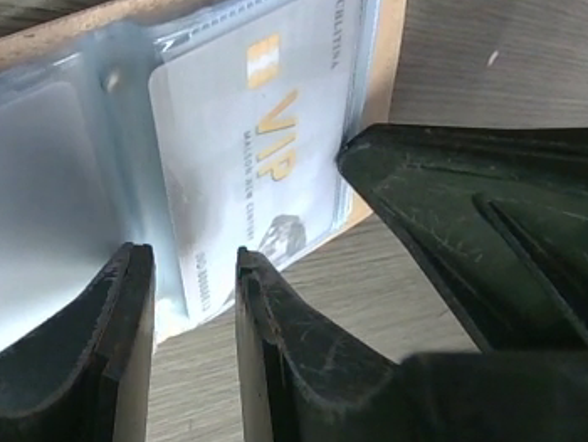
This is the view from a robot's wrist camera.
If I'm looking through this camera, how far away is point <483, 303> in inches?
7.2 inches

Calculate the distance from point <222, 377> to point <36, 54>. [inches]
5.6 inches

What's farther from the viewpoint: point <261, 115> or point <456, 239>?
Point <456, 239>

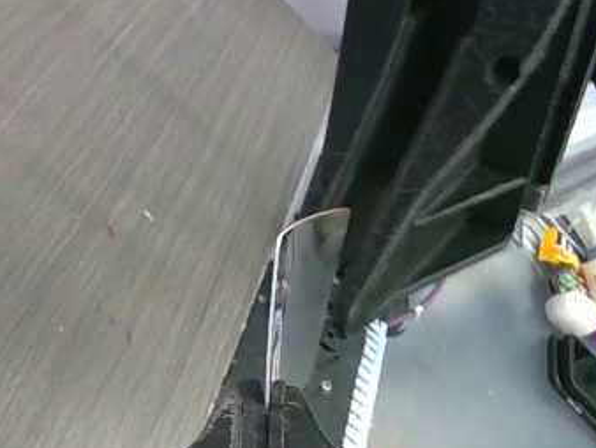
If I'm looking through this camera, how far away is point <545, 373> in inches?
29.7 inches

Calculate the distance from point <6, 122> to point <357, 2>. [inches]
11.5 inches

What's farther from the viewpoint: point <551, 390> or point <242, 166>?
Point <551, 390>

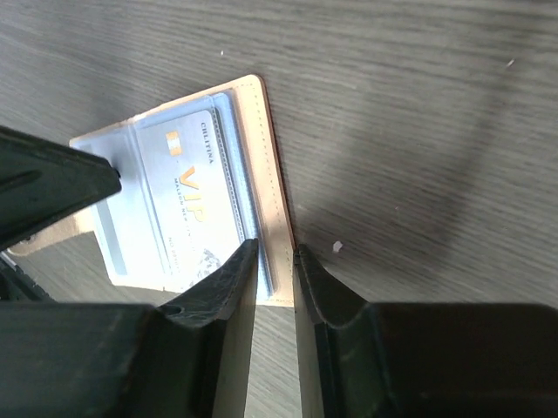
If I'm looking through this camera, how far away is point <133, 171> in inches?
7.3 inches

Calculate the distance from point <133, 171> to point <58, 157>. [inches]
1.5 inches

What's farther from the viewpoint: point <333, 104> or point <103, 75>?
Point <103, 75>

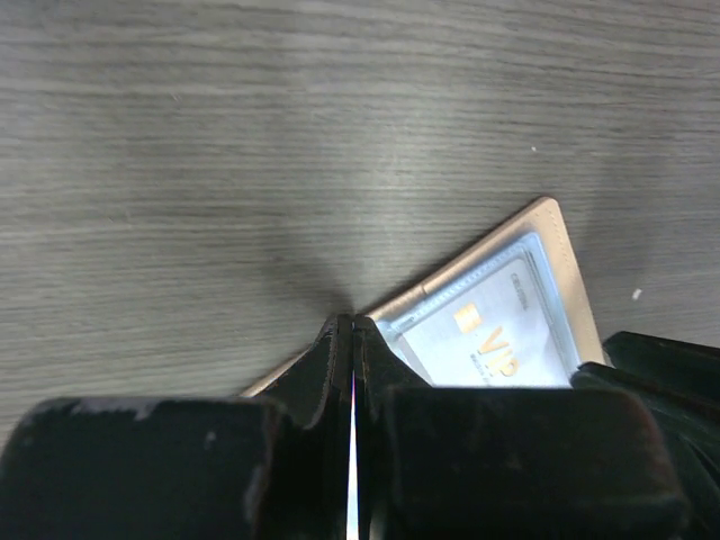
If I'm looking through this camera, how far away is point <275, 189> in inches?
5.1 inches

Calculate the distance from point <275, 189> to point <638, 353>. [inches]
5.8 inches

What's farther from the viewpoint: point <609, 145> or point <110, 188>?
Point <609, 145>

